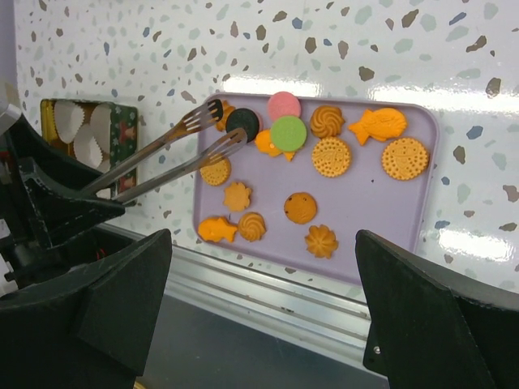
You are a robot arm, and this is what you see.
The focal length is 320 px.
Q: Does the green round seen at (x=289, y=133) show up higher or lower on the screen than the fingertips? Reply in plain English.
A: In the picture, the green round seen at (x=289, y=133) appears higher than the fingertips.
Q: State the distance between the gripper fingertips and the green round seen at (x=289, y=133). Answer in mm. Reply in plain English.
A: About 261 mm from the green round seen at (x=289, y=133).
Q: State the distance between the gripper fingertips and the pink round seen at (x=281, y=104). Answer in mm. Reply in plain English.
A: About 280 mm from the pink round seen at (x=281, y=104).
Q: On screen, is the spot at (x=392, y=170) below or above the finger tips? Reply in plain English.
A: The spot at (x=392, y=170) appears above the finger tips in the image.
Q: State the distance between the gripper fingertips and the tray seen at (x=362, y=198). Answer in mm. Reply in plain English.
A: About 263 mm from the tray.
